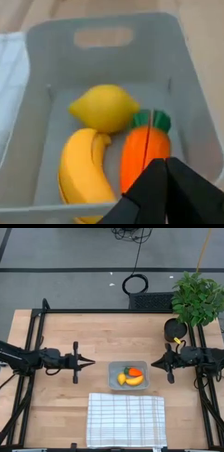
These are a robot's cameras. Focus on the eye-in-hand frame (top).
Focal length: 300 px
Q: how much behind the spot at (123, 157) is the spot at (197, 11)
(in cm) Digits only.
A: 21.3
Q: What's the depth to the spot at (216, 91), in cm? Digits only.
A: 29.6
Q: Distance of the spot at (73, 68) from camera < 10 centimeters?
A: No
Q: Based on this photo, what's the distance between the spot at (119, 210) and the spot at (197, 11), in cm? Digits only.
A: 41.0
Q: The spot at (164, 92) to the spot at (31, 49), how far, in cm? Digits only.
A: 12.9
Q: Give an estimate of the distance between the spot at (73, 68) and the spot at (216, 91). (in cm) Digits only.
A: 14.2
